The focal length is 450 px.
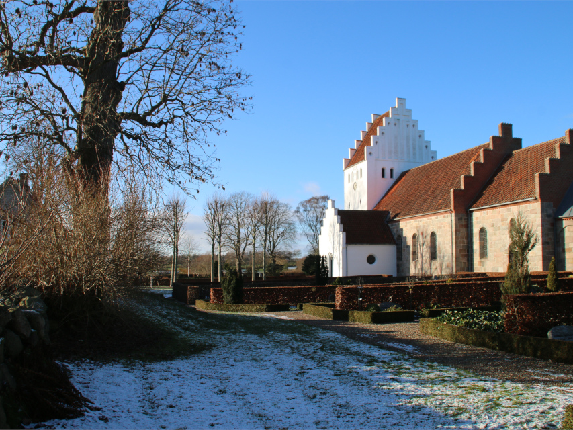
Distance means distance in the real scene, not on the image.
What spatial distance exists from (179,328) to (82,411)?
5.06 metres

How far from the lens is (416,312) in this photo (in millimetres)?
14557

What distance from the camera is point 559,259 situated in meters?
21.1

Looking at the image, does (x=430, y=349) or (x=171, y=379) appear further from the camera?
(x=430, y=349)

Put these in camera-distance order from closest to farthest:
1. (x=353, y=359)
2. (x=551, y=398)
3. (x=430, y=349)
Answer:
(x=551, y=398)
(x=353, y=359)
(x=430, y=349)

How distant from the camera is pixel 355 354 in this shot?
8150 millimetres

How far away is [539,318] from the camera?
943cm

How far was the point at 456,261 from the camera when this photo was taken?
83.6ft

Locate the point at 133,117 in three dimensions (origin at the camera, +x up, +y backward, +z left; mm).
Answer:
(2114, -9884, 3311)

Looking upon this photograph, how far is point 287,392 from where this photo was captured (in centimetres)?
576

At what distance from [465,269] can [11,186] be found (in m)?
23.9

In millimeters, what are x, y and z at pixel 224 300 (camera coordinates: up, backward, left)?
(-3632, -19287, 2643)

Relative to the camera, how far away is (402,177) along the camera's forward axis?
3702cm

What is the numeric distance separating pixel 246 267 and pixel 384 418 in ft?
199

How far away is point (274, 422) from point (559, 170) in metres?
22.5

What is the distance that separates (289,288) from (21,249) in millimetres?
15316

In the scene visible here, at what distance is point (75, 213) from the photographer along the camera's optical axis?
7.44m

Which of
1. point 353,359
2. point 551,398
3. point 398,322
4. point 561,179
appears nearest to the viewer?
point 551,398

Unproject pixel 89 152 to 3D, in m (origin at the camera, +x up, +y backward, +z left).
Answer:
(1.26, -9.27, 3.99)

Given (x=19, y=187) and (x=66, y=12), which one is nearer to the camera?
(x=19, y=187)

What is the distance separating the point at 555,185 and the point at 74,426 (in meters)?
23.4

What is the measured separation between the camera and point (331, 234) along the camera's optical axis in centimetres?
3263

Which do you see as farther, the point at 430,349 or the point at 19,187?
the point at 430,349
